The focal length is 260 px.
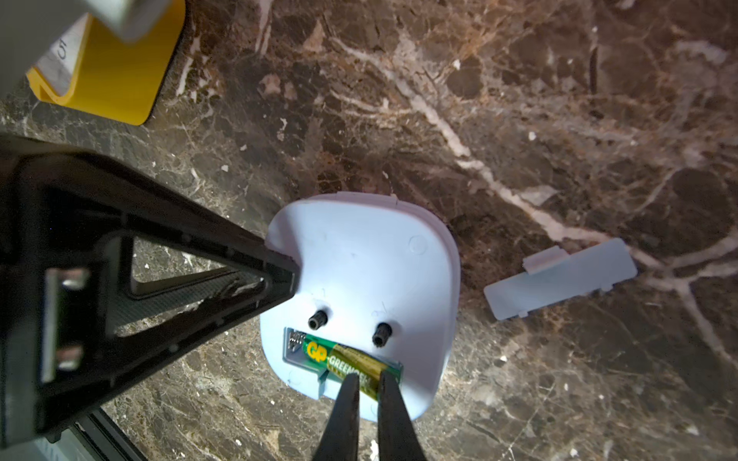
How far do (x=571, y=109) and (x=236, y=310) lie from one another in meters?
0.159

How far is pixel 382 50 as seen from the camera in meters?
0.132

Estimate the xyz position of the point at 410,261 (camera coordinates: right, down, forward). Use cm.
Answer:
(1.7, 0.9, 9.9)

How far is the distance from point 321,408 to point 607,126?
0.205 metres

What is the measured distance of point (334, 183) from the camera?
0.490 feet

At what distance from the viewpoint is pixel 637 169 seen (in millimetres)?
104

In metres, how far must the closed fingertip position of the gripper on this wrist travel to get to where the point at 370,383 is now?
0.010

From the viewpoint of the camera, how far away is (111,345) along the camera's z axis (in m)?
0.077

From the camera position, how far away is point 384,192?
0.140 meters

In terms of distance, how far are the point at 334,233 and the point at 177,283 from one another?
7.9 cm

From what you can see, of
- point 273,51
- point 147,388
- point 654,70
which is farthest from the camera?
point 147,388

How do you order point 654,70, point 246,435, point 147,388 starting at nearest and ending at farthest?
point 654,70
point 246,435
point 147,388

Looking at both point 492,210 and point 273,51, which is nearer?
point 492,210

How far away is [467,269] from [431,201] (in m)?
0.037

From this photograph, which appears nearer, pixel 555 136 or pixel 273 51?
pixel 555 136

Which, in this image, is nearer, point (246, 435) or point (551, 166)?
point (551, 166)

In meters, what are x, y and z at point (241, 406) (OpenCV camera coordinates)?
(-0.094, 0.119, 0.194)

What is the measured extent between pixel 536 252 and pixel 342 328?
0.310 ft

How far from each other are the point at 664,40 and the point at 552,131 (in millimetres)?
44

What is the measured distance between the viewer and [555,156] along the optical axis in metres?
0.113

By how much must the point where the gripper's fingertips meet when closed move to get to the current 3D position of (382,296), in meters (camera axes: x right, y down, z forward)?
(0.006, -0.028, 0.009)

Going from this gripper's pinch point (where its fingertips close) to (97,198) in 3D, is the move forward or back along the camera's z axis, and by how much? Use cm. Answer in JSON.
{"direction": "back", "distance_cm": 3.3}

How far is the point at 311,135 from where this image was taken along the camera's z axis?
15.1 cm

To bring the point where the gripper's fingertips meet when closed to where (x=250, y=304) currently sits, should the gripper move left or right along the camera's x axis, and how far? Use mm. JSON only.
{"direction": "left", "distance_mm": 48}

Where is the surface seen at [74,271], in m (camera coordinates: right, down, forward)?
(-0.072, 0.008, 0.063)

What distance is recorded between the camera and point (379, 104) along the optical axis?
0.136 meters

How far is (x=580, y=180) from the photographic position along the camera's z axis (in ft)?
0.364
